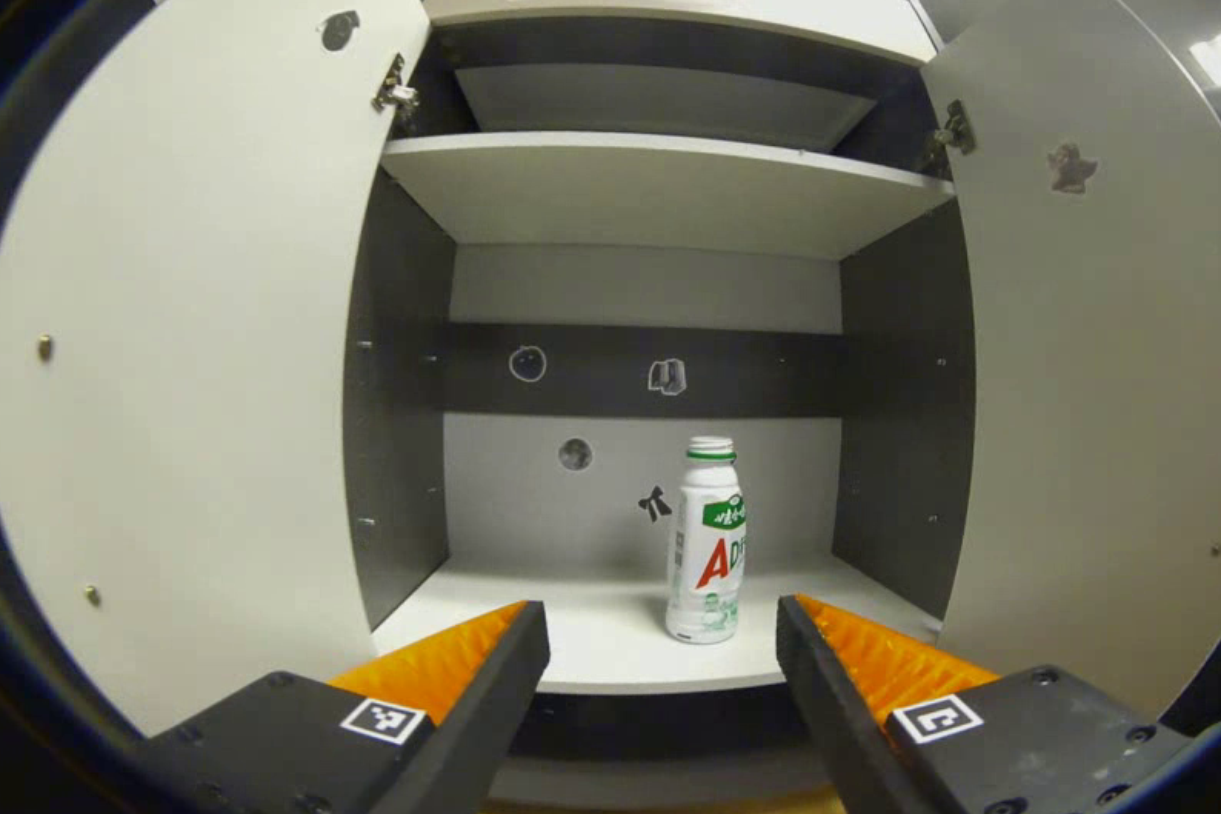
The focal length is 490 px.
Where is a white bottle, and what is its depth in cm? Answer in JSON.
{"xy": [708, 533], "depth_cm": 38.0}
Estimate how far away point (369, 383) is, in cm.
35.7
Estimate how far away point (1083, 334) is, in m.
0.235
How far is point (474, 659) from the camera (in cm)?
10.6
